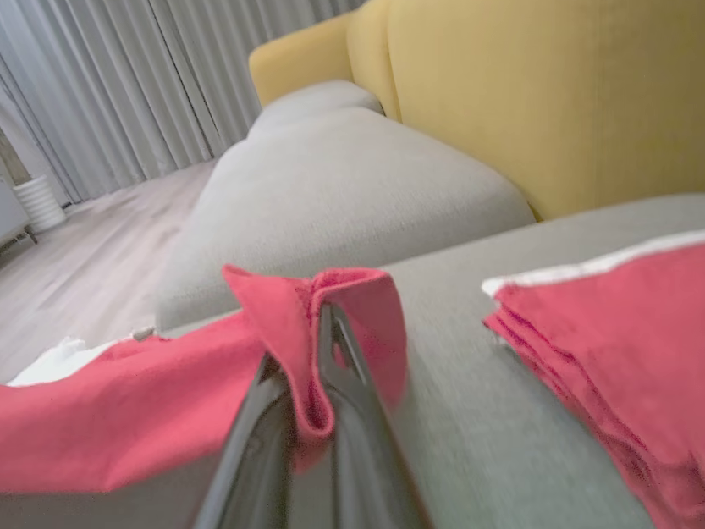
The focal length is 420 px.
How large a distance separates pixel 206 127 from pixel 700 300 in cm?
365.5

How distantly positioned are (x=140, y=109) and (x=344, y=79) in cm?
183.0

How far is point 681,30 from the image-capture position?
1.394 feet

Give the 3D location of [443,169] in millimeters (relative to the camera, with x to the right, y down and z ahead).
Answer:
(133, -141, 647)

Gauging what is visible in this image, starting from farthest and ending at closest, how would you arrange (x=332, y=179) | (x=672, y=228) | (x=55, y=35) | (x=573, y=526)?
(x=55, y=35) → (x=332, y=179) → (x=672, y=228) → (x=573, y=526)

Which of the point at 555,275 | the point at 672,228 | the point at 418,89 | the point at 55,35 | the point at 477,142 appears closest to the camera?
the point at 555,275

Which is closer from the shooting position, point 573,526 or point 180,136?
point 573,526

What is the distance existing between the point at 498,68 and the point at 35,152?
12.599 ft

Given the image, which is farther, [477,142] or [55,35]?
[55,35]

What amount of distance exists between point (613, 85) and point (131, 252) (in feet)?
6.26

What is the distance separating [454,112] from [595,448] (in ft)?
2.60

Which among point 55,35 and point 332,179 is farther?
point 55,35

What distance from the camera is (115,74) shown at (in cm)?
313.1

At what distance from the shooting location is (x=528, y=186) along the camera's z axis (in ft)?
2.00

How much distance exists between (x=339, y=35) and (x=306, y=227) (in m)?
2.25

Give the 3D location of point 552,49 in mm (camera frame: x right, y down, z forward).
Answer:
(221, -240, 494)

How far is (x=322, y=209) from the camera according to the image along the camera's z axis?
60.8 centimetres

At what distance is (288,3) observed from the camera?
10.204ft

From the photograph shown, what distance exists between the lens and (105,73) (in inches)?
122.68

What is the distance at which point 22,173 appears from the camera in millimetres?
2724

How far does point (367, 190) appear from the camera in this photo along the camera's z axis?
0.62 m

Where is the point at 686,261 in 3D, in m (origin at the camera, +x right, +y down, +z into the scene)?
(0.177, -0.002, 0.236)

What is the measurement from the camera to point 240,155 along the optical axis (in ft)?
3.91
